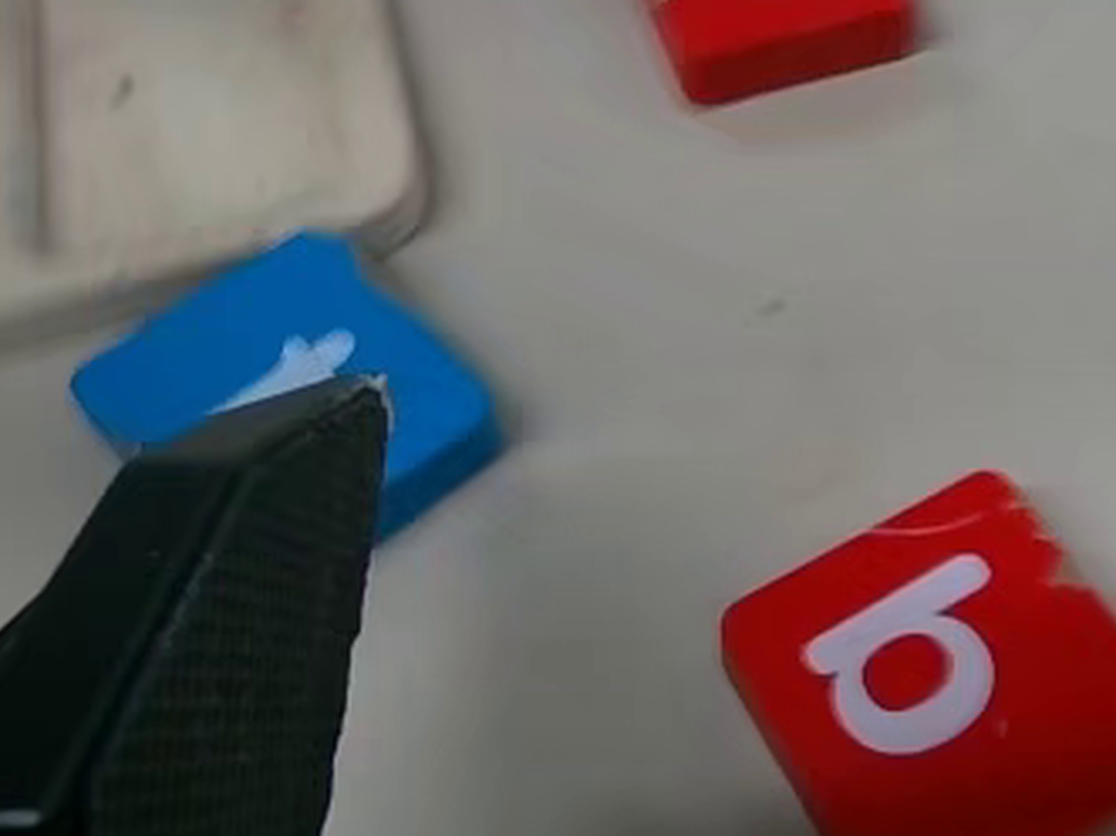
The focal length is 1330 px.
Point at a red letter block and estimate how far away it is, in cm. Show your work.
Position in the image: (959, 709)
Edge pixels: (799, 790), (1108, 612)
Apparent span = √((1108 - 799)² + (790 - 612)²) = 357 px
Actual span ≈ 3.0 cm
Distance from the camera = focal length × actual span / apparent span = 1330 × 3.0 / 357 = 11.2 cm
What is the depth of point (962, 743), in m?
0.107
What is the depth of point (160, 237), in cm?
14.7
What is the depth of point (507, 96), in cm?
16.1
